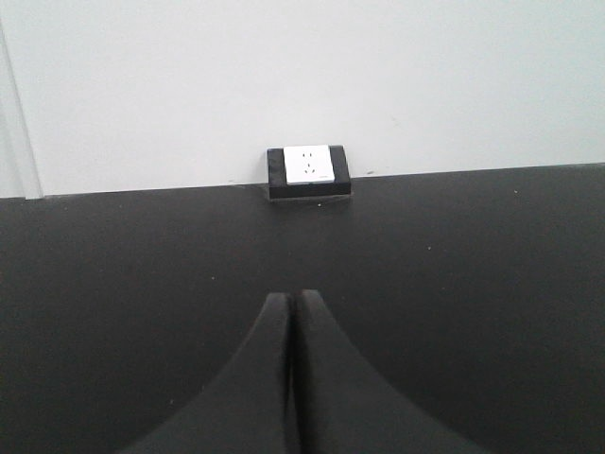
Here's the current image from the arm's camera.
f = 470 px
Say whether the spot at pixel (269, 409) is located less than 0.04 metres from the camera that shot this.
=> no
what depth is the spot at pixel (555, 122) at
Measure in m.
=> approx. 0.899 metres
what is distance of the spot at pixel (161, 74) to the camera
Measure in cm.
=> approx. 80.8 centimetres
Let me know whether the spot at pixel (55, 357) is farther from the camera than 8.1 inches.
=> yes
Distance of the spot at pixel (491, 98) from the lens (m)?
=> approx. 0.869 metres
